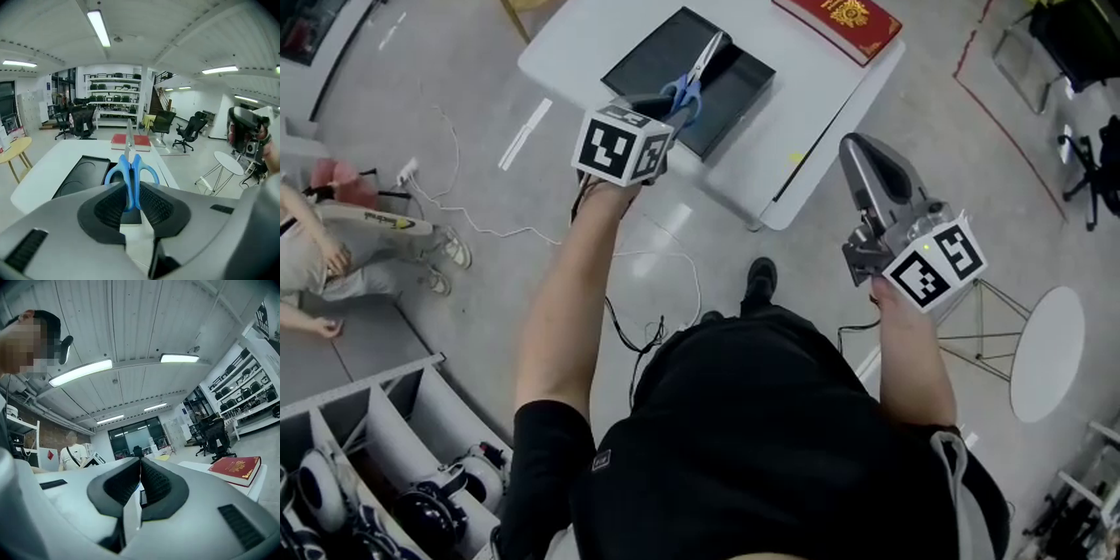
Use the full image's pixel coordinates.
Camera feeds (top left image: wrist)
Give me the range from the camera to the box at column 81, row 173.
About 0.25 m.
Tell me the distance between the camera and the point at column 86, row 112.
Approximately 1.48 m.
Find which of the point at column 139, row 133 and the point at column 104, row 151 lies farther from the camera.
The point at column 139, row 133 is deeper.
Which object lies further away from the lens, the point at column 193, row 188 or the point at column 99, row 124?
The point at column 99, row 124 is farther.
